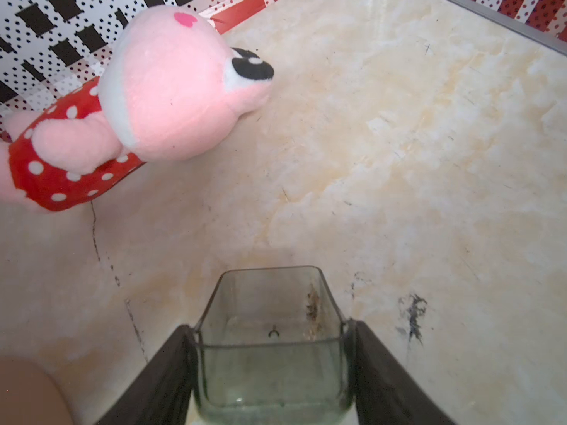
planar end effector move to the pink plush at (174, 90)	0.06 m left and 0.07 m up
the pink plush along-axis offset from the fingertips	0.10 m
